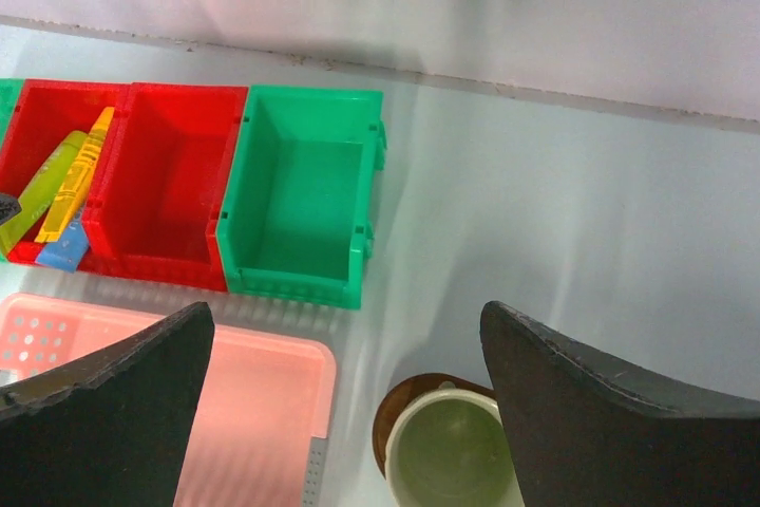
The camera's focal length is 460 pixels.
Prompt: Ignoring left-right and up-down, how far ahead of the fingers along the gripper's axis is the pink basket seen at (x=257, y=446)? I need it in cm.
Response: Approximately 4.0 cm

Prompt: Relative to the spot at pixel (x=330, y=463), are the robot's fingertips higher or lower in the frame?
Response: Higher

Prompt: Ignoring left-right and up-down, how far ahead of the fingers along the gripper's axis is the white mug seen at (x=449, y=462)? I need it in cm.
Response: Approximately 1.5 cm

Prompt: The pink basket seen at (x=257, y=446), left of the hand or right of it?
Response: Left

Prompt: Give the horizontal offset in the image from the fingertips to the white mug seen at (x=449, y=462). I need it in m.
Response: Right: 0.080 m

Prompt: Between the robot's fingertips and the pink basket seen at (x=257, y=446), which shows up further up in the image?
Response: The robot's fingertips

